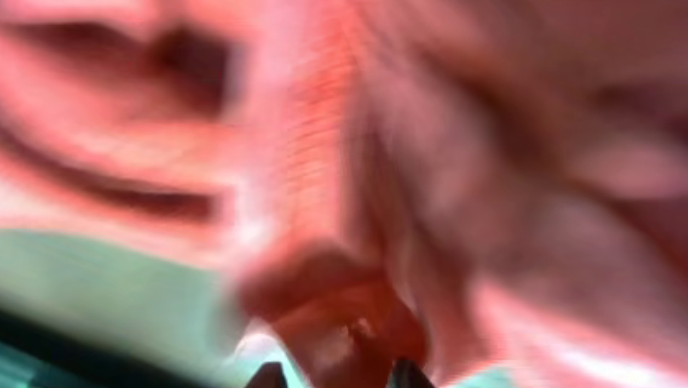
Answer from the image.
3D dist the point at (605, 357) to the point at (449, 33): 86mm.
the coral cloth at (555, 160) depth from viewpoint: 106mm.
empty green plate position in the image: Not found.
